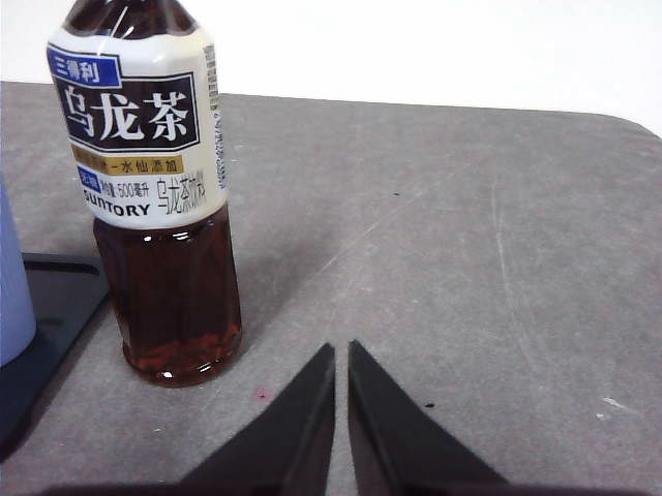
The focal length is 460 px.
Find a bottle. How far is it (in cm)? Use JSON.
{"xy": [131, 62], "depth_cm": 16.2}
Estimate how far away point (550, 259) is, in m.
0.37
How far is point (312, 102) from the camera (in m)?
0.65
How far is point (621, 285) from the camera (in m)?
0.35
